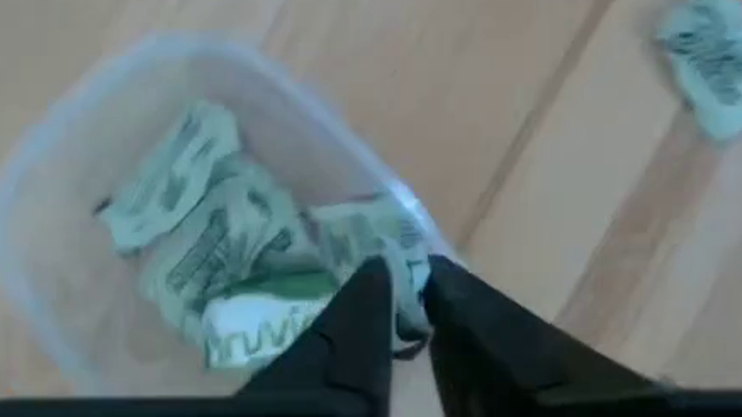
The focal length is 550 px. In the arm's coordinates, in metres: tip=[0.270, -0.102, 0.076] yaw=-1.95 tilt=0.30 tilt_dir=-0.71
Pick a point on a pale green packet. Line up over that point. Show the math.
Pale green packet: pixel (379, 243)
Going straight down, the gripper lands at: (377, 241)
Gap right in the picture ≈ 0.000 m
Gap up in the picture ≈ -0.001 m
Picture right, in the arm's axes = (cos(yaw), sin(yaw)) = (cos(-1.95), sin(-1.95)) = (-0.370, -0.929)
Picture up, in the arm's axes = (-sin(yaw), cos(yaw)) = (0.929, -0.370)
Move = gap right * picture right + gap up * picture up = 0.000 * (-0.370, -0.929) + (-0.001) * (0.929, -0.370) = (-0.001, 0.000) m
Goal = tip + move = (0.270, -0.102) + (-0.001, 0.000) = (0.269, -0.102) m
Length of the move = sqrt((-0.001)^2 + 0.000^2) = 0.001 m
Lined up before the move (within 0.02 m)? 0.001 < 0.02, so yes
